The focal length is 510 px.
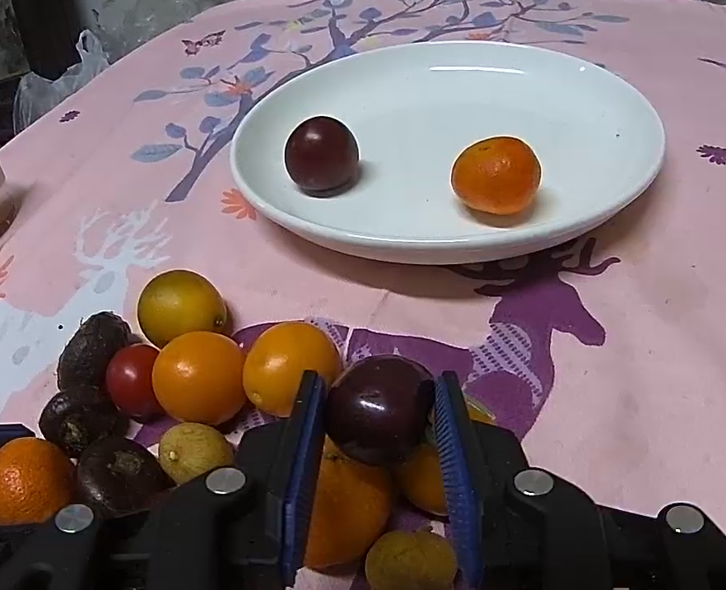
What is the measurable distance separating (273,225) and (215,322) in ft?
0.266

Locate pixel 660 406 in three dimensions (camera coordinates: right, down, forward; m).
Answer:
(0.109, 0.043, 0.161)

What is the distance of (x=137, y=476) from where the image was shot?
15.6cm

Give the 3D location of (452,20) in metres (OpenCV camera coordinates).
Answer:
(0.093, -0.289, 0.474)

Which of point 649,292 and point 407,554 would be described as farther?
point 649,292

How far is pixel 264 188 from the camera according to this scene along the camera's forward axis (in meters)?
0.270

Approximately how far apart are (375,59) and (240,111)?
0.396ft

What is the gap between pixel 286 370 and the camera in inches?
6.77

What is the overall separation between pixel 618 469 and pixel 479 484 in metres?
0.099

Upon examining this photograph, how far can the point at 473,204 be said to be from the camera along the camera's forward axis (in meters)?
0.236

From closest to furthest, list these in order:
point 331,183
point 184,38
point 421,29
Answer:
point 331,183 < point 421,29 < point 184,38

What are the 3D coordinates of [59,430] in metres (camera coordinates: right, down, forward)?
(-0.119, 0.055, 0.169)

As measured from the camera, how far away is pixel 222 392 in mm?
178

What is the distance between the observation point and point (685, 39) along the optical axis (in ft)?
1.308

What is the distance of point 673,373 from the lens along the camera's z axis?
16.9cm

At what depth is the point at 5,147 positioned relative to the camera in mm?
462

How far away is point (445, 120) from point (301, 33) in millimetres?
280

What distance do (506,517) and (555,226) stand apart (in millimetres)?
142

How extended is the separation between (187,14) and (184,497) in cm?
146.4

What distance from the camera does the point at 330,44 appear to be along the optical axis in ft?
1.549

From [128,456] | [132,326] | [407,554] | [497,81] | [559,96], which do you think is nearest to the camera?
[407,554]

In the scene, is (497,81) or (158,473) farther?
(497,81)

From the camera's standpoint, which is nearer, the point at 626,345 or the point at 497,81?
the point at 626,345
